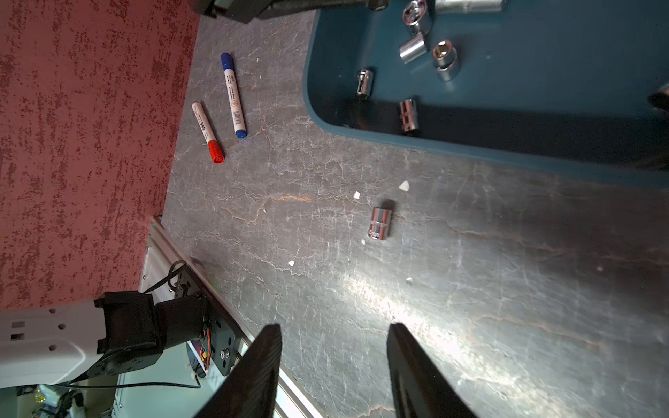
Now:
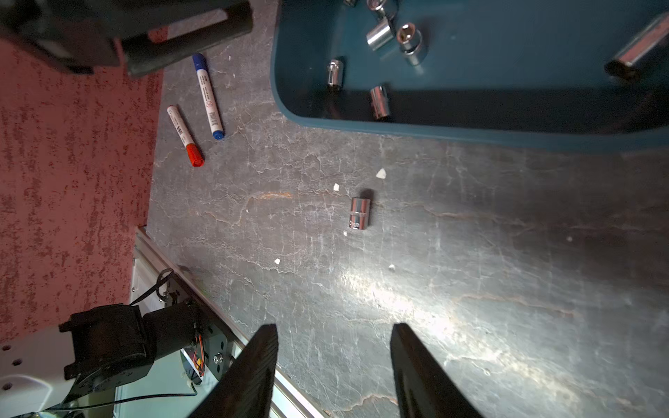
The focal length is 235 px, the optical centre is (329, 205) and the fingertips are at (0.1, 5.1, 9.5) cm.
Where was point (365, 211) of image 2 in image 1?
[386, 221]
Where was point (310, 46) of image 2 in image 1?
[342, 54]
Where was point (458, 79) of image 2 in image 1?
[490, 99]
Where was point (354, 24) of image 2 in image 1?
[386, 36]
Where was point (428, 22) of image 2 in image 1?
[463, 40]
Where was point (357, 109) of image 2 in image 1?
[384, 121]
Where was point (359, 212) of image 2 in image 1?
[380, 222]
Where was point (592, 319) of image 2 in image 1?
[620, 353]
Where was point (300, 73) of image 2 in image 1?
[330, 81]
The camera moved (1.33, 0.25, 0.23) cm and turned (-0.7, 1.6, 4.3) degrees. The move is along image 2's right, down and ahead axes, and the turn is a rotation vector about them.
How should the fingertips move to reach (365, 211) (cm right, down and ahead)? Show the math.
Same point in image 1: (386, 221)
Lens distortion: small
Corrected for the turn = (386, 221) rotated by (0.7, -1.6, -4.3) degrees = (380, 214)
Parallax in x = 380 - 365 = 15 px
Pixels from centre = 380 - 329 = 51 px
Depth = (focal length · move right - pixels from centre · move ahead) / parallax = (235 · 1.33 - 51 · 0.23) / 15 = (312.55 - 11.73) / 15 = 300.82 / 15 = 20.1 cm
Right of the camera = (x - centre x) · depth / focal length = (365 - 329) · 20.1 / 235 = 3.1 cm
Down from the camera = (y - centre y) · depth / focal length = (211 - 205) · 20.1 / 235 = 0.5 cm
From the fingertips = (right, down, depth) - fingertips = (3.1, 0.5, 20.1) - (0.1, 5.1, 9.5) = (3.0, -4.6, 10.6) cm
Between the fingers? no
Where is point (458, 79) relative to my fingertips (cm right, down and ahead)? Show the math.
Same point in image 1: (490, 99)
Lens distortion: small, but non-square pixels can throw off triangulation
Estimated depth ≈ 17.1 cm
Right of the camera ≈ 9.4 cm
Down from the camera ≈ -8.5 cm
From the fingertips = (right, down, depth) - fingertips = (9.4, -8.5, 17.1) - (0.1, 5.1, 9.5) = (9.3, -13.6, 7.6) cm
Between the fingers? no
